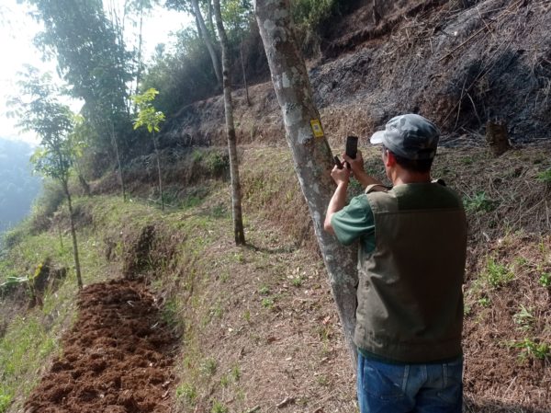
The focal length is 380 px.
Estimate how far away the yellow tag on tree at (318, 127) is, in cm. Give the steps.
Opposite edges: (314, 119), (319, 137)
True size ≈ 13.9 cm
Size in the image = √((319 − 314)² + (137 − 119)²) = 19 px
Distance from the camera = focal length × true size ÷ size in the image = 380 × 13.9 ÷ 19 = 278.0 cm
